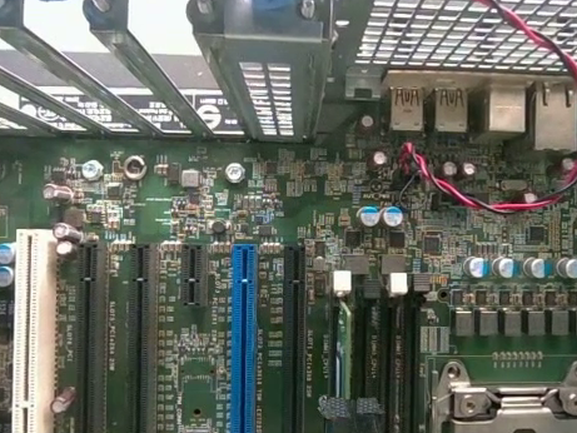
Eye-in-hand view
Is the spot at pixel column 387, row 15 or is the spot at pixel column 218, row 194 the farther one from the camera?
spot at pixel column 218, row 194

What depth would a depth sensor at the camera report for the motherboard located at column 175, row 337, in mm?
209

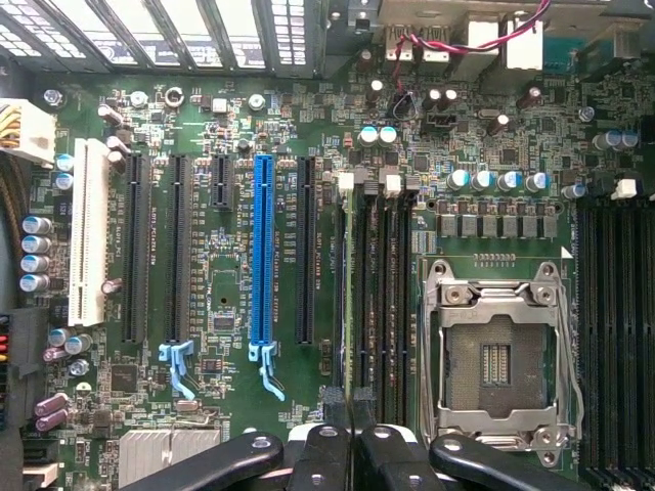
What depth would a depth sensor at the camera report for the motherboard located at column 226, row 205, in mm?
195

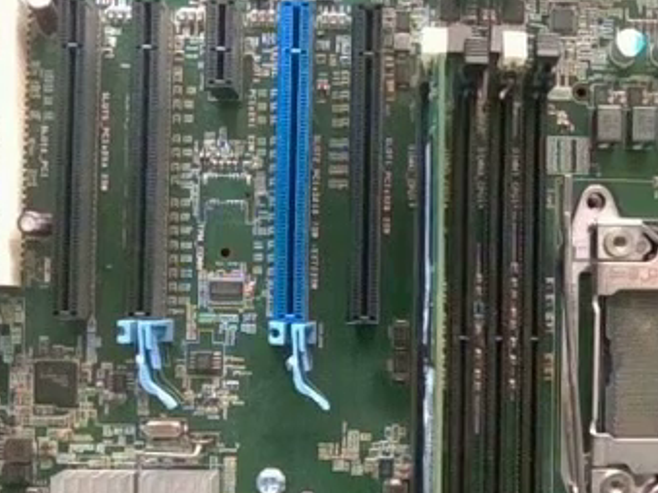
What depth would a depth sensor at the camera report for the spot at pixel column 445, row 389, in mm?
217

